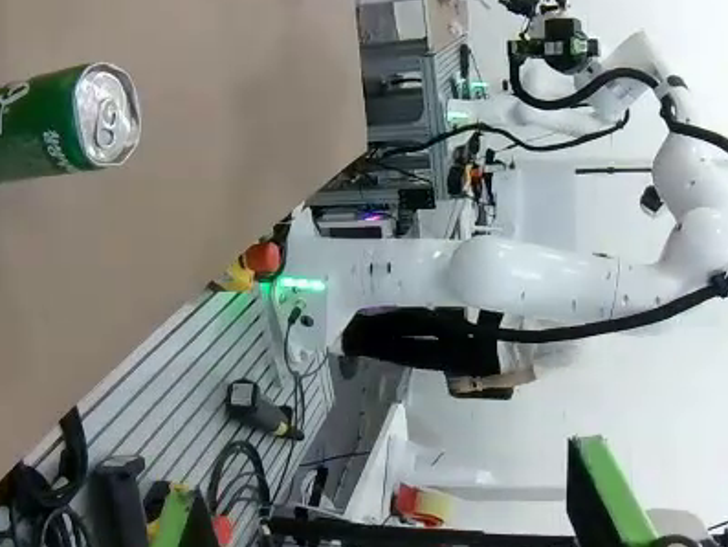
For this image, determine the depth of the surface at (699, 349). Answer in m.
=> 4.332
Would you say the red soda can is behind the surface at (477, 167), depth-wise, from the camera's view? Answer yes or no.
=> No red soda can in view.
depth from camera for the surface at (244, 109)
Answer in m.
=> 0.710
